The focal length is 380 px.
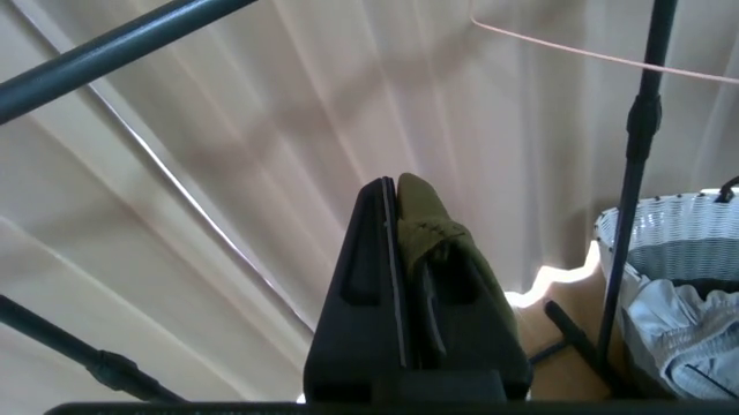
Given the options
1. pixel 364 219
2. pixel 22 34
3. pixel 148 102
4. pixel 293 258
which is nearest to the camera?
pixel 364 219

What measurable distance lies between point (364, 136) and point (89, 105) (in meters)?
0.404

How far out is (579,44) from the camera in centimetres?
69.9

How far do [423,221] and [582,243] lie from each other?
1143 mm

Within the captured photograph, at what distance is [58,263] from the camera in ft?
1.978

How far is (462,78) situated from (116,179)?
0.601 m

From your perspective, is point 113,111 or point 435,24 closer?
point 113,111

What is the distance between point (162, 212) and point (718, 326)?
2.722 ft

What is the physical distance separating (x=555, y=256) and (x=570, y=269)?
0.265ft

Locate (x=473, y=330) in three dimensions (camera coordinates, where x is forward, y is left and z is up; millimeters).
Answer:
(78, -22, -26)

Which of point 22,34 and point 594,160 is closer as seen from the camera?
point 22,34

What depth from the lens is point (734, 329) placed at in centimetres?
50.1

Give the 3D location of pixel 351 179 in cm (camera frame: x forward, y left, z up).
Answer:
(73.9, 2.6, 5.1)

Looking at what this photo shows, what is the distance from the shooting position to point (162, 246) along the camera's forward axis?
0.709 meters

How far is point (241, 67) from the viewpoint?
1.686 feet

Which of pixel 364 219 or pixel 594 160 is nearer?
pixel 364 219

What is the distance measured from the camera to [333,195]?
0.707 meters

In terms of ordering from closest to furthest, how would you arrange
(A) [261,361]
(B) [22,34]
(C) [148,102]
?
(B) [22,34]
(C) [148,102]
(A) [261,361]

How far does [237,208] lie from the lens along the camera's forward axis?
66.3cm

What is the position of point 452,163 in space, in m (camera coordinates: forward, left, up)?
(0.794, -0.182, 0.088)

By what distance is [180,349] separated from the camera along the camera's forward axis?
2.712 feet

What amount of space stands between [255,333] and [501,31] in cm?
84.8

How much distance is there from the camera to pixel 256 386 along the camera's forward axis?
39.65 inches
